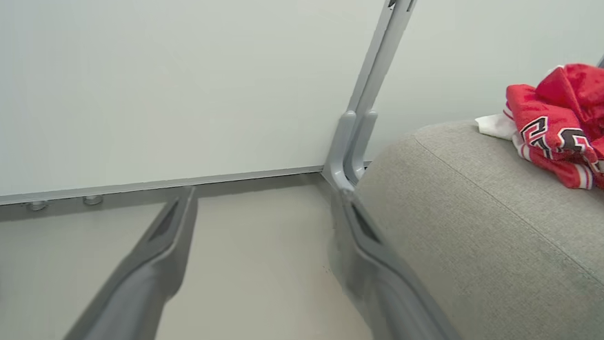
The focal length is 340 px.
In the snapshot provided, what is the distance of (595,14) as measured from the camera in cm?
108.7

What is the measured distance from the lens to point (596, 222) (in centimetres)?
42.8

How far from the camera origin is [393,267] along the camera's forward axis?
0.298 feet

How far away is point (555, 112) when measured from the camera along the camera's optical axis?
19.41 inches

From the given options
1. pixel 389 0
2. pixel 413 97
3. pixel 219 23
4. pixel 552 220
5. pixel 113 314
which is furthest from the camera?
pixel 413 97

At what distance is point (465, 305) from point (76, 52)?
0.684m

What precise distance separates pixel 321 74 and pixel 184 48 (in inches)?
11.86

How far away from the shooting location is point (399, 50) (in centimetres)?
82.3

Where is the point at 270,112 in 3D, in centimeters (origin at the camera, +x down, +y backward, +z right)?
(-12.6, -75.0, -6.9)

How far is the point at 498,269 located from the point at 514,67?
0.831 meters

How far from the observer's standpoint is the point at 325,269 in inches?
29.05

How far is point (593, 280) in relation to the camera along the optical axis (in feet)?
1.245

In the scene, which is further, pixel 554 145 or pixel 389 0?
pixel 389 0

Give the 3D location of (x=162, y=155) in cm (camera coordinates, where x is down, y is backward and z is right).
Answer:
(-3.2, -67.9, -29.0)

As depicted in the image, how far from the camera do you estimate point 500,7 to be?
89.0 centimetres

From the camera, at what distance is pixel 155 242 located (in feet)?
0.289

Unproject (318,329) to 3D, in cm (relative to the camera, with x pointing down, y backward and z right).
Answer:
(29.7, -61.1, 3.3)

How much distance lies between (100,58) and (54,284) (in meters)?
0.407

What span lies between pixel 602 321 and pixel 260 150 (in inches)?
24.83

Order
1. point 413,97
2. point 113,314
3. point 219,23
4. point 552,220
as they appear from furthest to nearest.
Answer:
1. point 413,97
2. point 219,23
3. point 552,220
4. point 113,314

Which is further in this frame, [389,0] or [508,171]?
[389,0]

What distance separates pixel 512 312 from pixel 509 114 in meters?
0.292

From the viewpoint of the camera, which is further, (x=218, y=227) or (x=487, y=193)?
(x=218, y=227)
